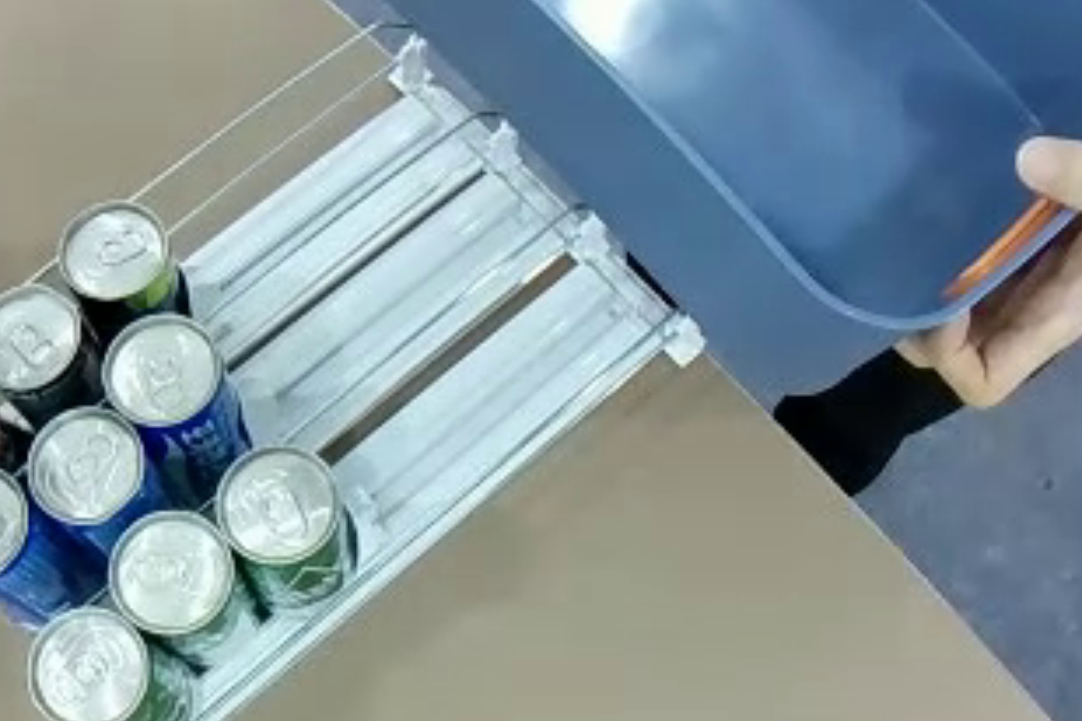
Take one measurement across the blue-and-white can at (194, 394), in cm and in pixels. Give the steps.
Physical size ≈ 4.3 cm
Endpoints: (142, 434), (223, 372)
Size in the image = √((223 − 142)² + (434 − 372)²) = 102 px
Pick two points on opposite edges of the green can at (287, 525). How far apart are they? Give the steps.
Physical size ≈ 4.7 cm
Endpoints: (237, 551), (340, 500)
Size in the image = √((340 − 237)² + (551 − 500)²) = 115 px
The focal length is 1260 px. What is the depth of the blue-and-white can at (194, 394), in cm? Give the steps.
Distance = focal length × physical size ÷ size in the image = 1260 × 4.3 ÷ 102 = 53.1 cm
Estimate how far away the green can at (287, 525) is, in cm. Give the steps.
Distance = focal length × physical size ÷ size in the image = 1260 × 4.7 ÷ 115 = 51.5 cm
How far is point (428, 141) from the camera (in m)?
0.707
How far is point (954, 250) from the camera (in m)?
0.464
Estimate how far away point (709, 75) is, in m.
0.487
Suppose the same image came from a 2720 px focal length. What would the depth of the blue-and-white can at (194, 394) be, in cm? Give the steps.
Distance = focal length × physical size ÷ size in the image = 2720 × 4.3 ÷ 102 = 114.7 cm
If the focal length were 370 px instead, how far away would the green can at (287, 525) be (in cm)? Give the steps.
Distance = focal length × physical size ÷ size in the image = 370 × 4.7 ÷ 115 = 15.1 cm
